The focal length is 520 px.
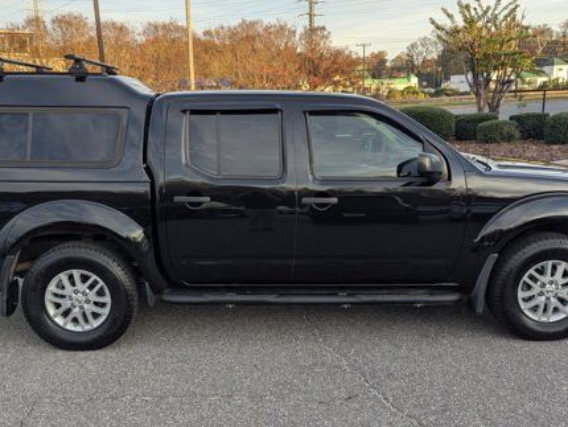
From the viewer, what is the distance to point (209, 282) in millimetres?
3731

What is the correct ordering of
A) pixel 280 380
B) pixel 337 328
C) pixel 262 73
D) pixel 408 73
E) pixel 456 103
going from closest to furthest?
pixel 280 380, pixel 337 328, pixel 262 73, pixel 456 103, pixel 408 73

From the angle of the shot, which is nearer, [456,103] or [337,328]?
[337,328]

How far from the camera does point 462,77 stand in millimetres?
21344

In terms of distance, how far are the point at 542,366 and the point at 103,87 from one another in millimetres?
3473

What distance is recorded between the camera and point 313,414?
9.20 feet

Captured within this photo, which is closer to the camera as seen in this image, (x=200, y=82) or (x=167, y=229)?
(x=167, y=229)

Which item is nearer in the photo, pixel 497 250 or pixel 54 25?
pixel 497 250

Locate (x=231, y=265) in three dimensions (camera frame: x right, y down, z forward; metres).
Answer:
(-0.37, 0.37, 3.66)

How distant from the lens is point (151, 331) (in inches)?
153

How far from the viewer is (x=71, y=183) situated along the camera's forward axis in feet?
11.4

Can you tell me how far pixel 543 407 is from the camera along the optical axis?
2889 millimetres

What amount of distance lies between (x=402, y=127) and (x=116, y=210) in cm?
208

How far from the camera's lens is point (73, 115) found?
3600 mm

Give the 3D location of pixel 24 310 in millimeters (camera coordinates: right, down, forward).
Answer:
(-1810, 672, 3521)

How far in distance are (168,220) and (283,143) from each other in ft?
3.14

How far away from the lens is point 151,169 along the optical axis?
3563 mm

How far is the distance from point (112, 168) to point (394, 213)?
6.43 feet

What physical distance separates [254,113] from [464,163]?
1.51 m

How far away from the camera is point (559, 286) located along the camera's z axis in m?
3.71

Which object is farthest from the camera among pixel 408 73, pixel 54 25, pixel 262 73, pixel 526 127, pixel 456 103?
pixel 408 73

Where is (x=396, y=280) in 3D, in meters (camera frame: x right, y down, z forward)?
(0.81, 0.49, 3.78)

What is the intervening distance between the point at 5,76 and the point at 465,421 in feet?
12.0
